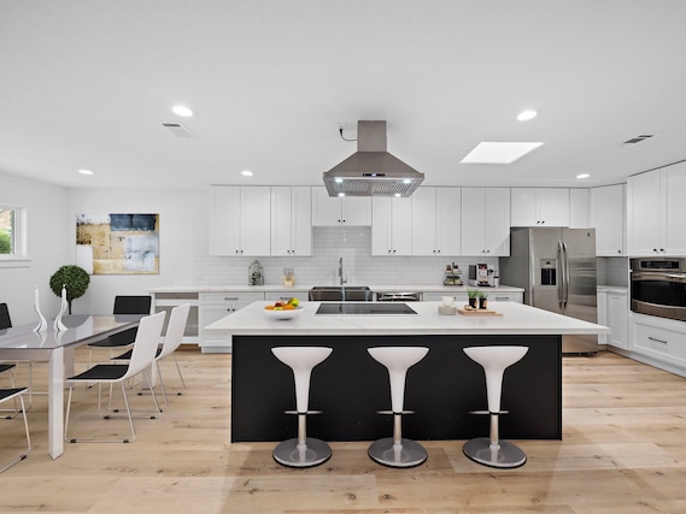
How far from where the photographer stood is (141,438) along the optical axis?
289 centimetres

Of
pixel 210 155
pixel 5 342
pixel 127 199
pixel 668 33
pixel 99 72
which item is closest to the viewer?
pixel 668 33

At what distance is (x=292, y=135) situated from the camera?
336 centimetres

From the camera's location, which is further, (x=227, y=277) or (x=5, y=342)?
(x=227, y=277)

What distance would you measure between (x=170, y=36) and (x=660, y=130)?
3661mm

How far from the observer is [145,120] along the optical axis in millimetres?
3047

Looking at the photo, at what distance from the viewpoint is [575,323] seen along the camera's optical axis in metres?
2.63

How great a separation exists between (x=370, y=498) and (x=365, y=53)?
2.38 m

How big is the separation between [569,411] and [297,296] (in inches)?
134

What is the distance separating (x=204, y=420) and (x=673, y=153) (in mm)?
5056

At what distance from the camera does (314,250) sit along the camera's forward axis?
596 cm

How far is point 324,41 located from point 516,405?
266 cm

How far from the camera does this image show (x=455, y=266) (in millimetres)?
5947

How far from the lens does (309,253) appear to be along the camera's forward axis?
5.61 meters

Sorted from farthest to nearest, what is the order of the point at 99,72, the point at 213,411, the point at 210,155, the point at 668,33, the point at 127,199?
the point at 127,199
the point at 210,155
the point at 213,411
the point at 99,72
the point at 668,33

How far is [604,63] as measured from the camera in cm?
208

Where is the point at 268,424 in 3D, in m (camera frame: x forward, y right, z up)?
(2.79, -0.53, -1.19)

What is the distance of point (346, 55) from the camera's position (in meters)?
2.06

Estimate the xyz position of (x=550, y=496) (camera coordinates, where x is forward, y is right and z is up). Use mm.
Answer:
(2125, 1144, -1322)

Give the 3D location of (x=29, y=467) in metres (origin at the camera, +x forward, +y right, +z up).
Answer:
(2.50, -1.95, -1.32)

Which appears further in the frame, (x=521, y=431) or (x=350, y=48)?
(x=521, y=431)

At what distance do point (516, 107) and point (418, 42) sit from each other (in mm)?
1142

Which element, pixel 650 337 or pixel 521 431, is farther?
pixel 650 337
